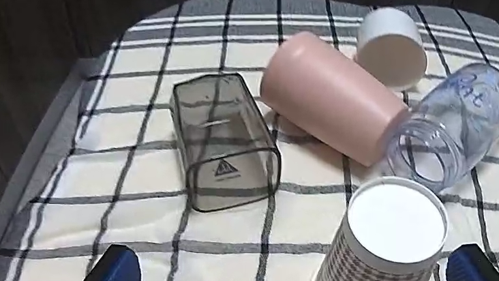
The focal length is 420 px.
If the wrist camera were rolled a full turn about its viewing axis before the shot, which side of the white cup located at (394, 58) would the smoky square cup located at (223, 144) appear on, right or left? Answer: left
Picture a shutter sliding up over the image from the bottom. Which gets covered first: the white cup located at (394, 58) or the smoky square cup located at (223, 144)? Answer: the smoky square cup
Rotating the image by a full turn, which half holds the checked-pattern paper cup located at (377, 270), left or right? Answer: right
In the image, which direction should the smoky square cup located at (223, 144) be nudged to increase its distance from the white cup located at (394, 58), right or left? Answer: left
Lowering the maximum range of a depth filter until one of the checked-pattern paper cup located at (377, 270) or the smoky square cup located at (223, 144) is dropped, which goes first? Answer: the smoky square cup
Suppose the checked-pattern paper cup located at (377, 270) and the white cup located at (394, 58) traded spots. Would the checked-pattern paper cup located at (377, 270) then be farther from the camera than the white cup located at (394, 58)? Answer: yes
